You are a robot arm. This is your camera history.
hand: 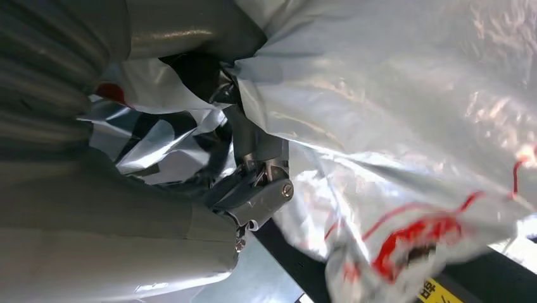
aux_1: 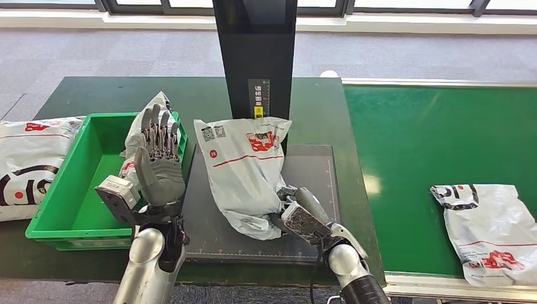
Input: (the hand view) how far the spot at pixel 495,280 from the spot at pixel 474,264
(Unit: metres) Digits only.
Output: 0.017
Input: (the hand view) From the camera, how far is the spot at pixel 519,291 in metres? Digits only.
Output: 0.214
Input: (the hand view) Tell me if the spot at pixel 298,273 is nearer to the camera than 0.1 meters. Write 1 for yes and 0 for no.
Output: 0
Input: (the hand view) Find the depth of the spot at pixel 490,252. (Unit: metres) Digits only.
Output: 0.235
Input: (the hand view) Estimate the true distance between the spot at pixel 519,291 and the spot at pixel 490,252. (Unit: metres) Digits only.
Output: 0.031
